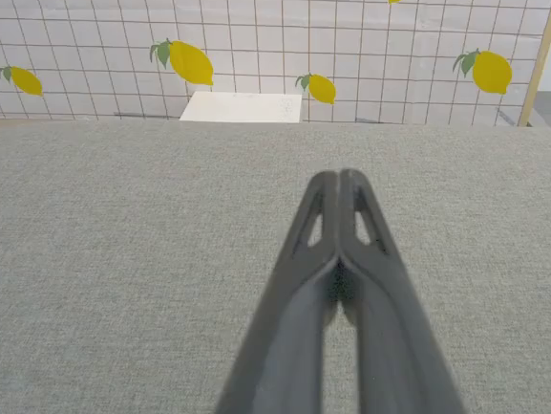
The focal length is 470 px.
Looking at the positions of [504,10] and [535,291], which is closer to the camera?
[535,291]

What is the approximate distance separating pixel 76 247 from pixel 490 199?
0.943 feet

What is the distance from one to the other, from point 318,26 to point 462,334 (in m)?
0.73

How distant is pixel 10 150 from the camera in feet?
1.43

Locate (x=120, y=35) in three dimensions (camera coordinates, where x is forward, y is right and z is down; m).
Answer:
(0.909, -0.301, -0.334)

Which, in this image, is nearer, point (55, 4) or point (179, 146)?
point (179, 146)

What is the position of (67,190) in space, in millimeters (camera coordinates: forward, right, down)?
(376, -159, -14)

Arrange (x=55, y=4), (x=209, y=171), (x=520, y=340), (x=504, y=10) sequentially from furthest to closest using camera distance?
(x=55, y=4) > (x=504, y=10) > (x=209, y=171) > (x=520, y=340)

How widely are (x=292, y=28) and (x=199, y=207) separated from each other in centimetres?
62.5

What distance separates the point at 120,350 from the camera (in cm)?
25.8

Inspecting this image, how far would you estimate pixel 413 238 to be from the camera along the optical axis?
301 mm

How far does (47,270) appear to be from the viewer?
1.013 feet

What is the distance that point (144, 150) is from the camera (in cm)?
41.6

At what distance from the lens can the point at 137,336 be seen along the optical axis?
265 mm

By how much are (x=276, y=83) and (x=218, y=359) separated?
2.518 feet

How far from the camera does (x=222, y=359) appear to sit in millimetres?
249

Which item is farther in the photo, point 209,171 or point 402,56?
point 402,56

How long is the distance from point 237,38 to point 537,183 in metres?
0.69

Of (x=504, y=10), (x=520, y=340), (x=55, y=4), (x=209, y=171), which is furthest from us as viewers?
(x=55, y=4)

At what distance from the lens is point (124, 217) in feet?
1.13

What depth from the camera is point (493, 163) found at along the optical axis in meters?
0.37

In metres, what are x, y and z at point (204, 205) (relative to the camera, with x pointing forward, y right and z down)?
(0.346, -0.050, -0.002)

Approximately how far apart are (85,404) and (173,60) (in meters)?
0.80
